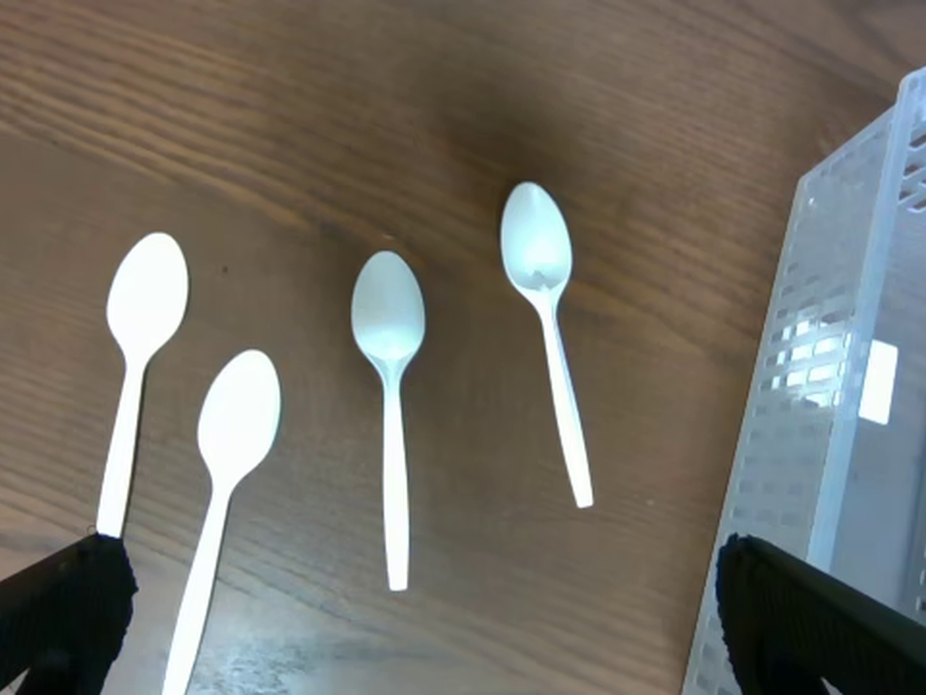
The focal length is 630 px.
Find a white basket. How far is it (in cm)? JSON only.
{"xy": [882, 472], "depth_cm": 33.5}
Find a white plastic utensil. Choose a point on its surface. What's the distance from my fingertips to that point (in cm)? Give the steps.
Where the fingertips would meet: at (411, 571), depth ≈ 9.5 cm
White plastic utensil: at (535, 228), depth ≈ 32.9 cm
Ahead = object depth - fingertip depth = 32.9 - 9.5 = 23.4 cm
Right of the fingertips ≈ 6.3 cm
Down from the fingertips ≈ -9.7 cm
Straight-line distance = √(ahead² + right² + down²) = √(23.4² + 6.3² + (-9.7)²) = 26.1 cm
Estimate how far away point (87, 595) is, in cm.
8.4
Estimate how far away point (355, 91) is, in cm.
34.5
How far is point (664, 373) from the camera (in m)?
0.335
